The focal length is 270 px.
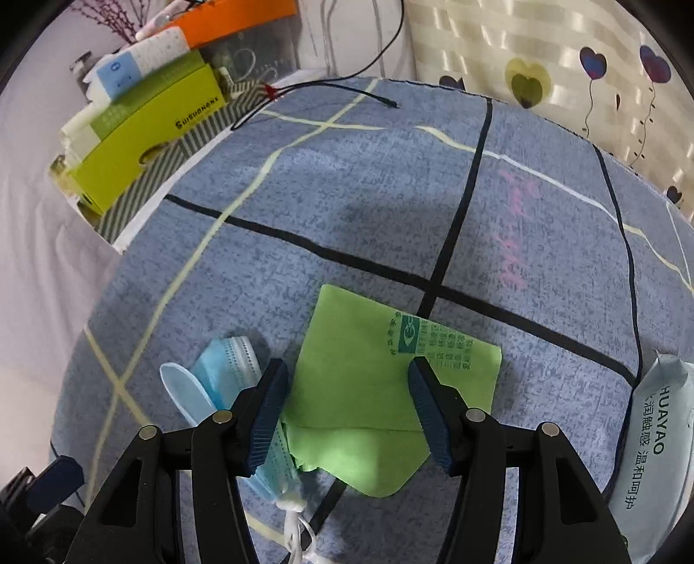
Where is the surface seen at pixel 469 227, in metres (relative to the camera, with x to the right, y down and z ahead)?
(0.079, -0.043, 0.154)

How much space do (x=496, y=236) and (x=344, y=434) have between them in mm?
145

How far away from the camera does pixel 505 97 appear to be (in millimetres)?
244

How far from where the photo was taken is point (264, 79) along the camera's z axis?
356 millimetres

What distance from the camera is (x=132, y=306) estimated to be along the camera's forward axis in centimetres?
16.7

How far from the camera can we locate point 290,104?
276 mm

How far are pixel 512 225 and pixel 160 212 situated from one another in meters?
0.306

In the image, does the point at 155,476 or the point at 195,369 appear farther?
the point at 195,369

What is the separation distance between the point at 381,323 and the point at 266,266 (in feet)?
0.269

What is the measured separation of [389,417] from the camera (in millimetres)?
113

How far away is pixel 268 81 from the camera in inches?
14.40

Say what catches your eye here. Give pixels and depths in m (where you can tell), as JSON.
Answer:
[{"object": "folded green cloth", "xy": [359, 372], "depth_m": 0.118}, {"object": "blue plaid cover", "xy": [390, 195], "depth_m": 0.174}, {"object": "light blue face mask", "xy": [225, 368], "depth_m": 0.116}, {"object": "pale blue wet wipes pack", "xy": [650, 433]}]

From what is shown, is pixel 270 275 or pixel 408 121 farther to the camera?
pixel 408 121

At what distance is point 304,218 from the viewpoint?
17.5cm

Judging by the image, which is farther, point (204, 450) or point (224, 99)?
point (224, 99)

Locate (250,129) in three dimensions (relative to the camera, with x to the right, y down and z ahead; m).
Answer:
(-0.112, -0.193, 0.255)

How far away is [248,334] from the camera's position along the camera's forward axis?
0.143 m

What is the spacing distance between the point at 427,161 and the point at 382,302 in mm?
130
